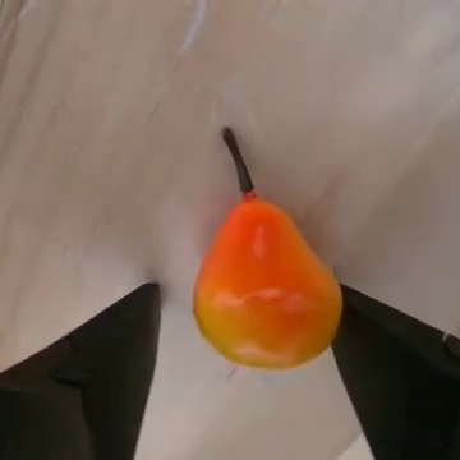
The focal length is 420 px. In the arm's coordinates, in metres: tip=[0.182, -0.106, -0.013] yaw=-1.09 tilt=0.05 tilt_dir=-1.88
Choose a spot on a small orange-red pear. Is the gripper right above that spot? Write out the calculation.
Small orange-red pear: pixel (267, 288)
Spot straight below the gripper: (246, 305)
Offset right in the picture ≈ 0.000 m
Offset up in the picture ≈ 0.020 m
Picture right, in the arm's axes = (cos(yaw), sin(yaw)) = (cos(-1.09), sin(-1.09)) = (0.462, -0.887)
Picture up, in the arm's axes = (-sin(yaw), cos(yaw)) = (0.887, 0.462)
Move = offset right × picture right + offset up × picture up = 0.000 × (0.462, -0.887) + 0.020 × (0.887, 0.462) = (0.018, 0.009) m
Target = tip + move = (0.182, -0.106) + (0.018, 0.009) = (0.200, -0.097) m
Length of the move = √(0.018² + 0.009²) = 0.02012 m
Lined up (within 0.02 m)? 0.02012 ≥ 0.02, so no
